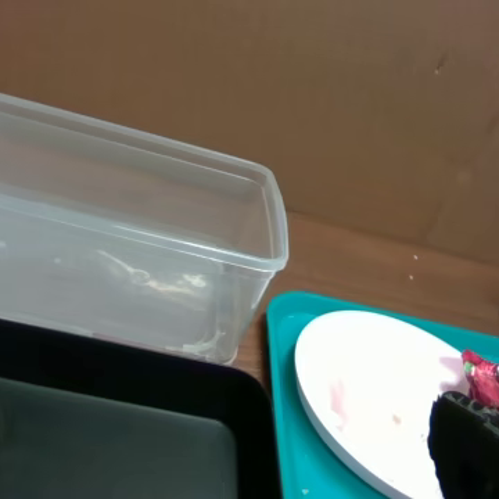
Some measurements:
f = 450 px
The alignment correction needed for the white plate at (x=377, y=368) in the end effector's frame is 13 cm right and 18 cm down.
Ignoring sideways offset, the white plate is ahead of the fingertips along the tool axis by 22 cm.
